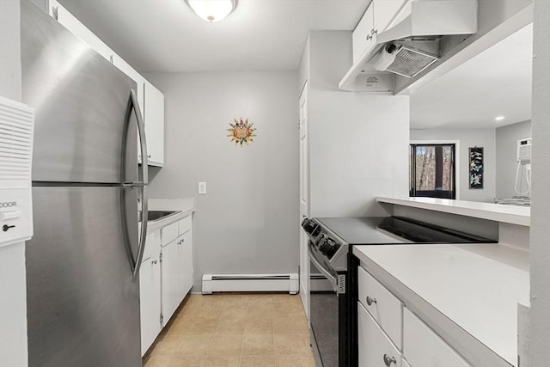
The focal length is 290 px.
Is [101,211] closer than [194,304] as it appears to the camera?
Yes

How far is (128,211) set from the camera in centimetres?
123

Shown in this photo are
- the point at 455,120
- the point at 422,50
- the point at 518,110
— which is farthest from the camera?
the point at 455,120

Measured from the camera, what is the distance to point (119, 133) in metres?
1.17

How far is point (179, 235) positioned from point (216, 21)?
5.72 feet

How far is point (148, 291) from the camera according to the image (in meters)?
1.91

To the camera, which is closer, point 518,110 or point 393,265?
point 393,265

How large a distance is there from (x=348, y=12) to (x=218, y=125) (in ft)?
5.44

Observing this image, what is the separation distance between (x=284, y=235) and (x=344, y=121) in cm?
142

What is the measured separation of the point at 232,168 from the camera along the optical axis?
3.12 meters

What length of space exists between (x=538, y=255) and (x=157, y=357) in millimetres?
2287

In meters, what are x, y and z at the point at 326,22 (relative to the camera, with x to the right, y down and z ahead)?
(0.38, -1.20, 2.16)

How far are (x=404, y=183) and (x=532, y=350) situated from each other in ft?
6.81

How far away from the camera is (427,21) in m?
1.30

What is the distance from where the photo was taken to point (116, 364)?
1.14 m

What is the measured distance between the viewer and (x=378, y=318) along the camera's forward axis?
1033mm

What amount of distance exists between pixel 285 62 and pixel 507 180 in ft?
10.9

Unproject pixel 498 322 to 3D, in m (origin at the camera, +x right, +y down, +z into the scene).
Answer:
(0.45, 0.28, 0.59)

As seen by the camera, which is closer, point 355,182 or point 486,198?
point 355,182

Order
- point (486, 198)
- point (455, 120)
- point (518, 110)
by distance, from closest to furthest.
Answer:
point (518, 110)
point (455, 120)
point (486, 198)

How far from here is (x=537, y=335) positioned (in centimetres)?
33

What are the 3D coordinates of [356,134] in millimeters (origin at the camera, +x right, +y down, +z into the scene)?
(634, -382, 2266)

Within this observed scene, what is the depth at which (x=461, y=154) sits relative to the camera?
4066 millimetres
